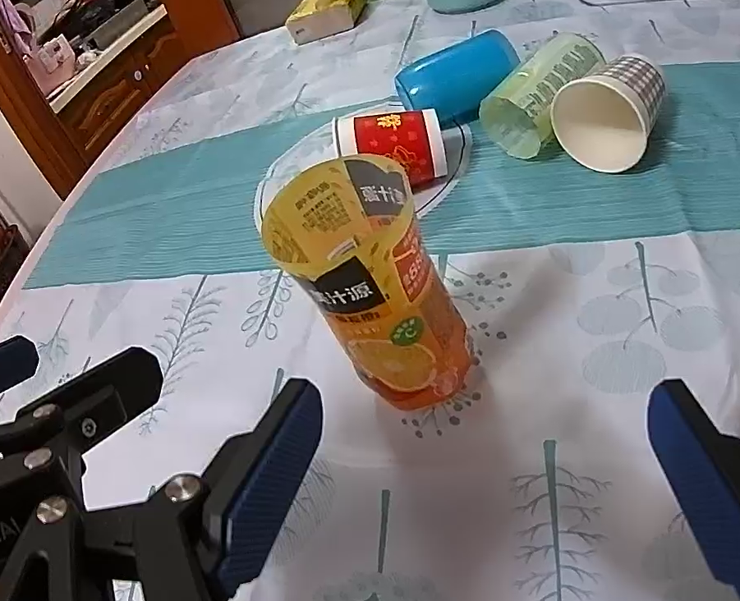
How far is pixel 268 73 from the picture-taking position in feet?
2.18

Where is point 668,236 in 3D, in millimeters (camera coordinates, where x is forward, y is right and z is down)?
(268, 182, -37)

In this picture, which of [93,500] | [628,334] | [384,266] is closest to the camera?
[384,266]

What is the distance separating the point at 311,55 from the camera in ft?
2.14

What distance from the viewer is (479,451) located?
0.24 m

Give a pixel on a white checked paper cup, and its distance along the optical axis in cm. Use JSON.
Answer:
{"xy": [611, 112], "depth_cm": 29.2}

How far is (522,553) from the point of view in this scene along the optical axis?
0.20 meters

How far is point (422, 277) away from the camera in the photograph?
0.679ft

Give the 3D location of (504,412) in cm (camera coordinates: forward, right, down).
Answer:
(24.6, 6.7, 5.8)

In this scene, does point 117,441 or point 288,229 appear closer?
point 288,229

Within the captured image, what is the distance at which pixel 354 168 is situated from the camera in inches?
8.55

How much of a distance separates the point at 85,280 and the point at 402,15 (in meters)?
0.55

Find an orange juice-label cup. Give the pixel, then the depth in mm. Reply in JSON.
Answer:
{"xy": [377, 292], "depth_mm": 196}

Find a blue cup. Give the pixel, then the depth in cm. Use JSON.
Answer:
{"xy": [455, 79], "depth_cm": 38.3}

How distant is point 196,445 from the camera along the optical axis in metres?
0.31

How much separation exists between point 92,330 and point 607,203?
0.46 m

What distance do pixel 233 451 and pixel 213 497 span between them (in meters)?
0.01

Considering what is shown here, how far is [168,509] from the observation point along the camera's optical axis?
0.08 meters

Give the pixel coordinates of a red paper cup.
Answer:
(393, 149)

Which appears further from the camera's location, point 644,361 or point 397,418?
point 397,418

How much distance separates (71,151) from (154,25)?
0.69 m

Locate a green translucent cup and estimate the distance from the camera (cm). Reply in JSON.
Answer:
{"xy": [537, 95], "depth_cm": 31.8}

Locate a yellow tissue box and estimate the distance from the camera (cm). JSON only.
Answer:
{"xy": [328, 11], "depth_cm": 65.2}
